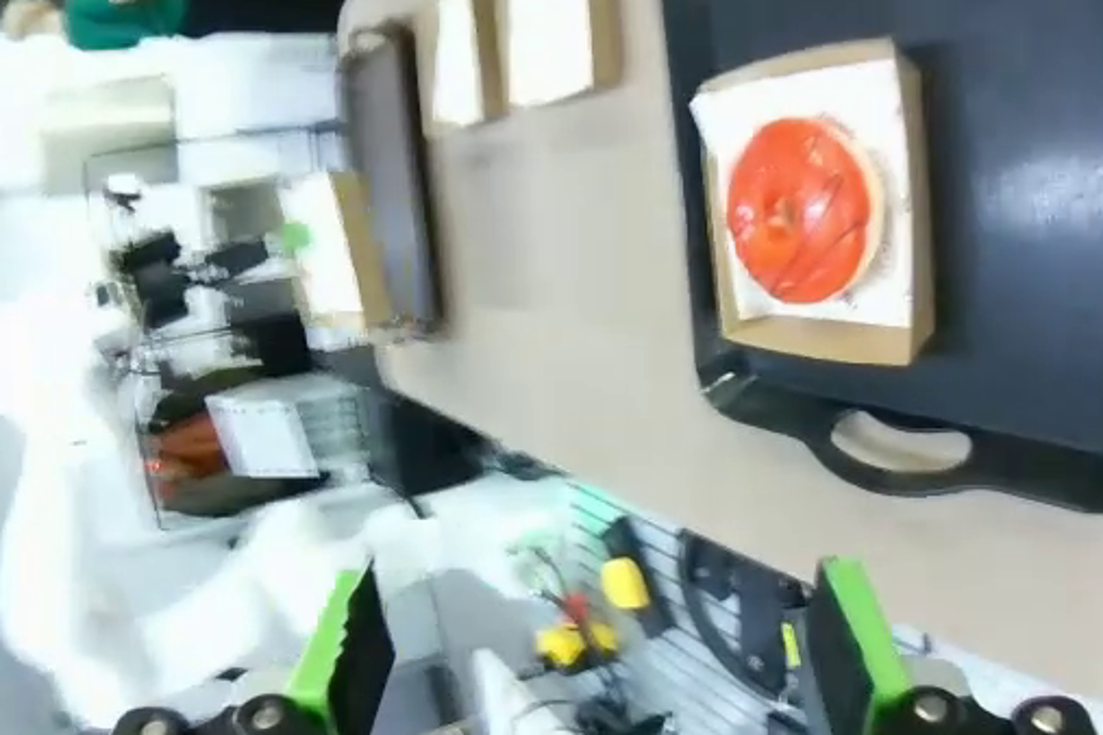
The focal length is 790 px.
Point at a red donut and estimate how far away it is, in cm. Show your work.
Location: (806, 212)
Opposite edges: (799, 118), (799, 303)
Size in the image = 303 − 118 = 185 px
Physical size ≈ 9.3 cm
Depth = focal length × physical size / size in the image = 790 × 9.3 / 185 = 39.7 cm
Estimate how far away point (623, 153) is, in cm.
55.7
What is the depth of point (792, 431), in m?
0.425
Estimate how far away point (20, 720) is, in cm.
299.8
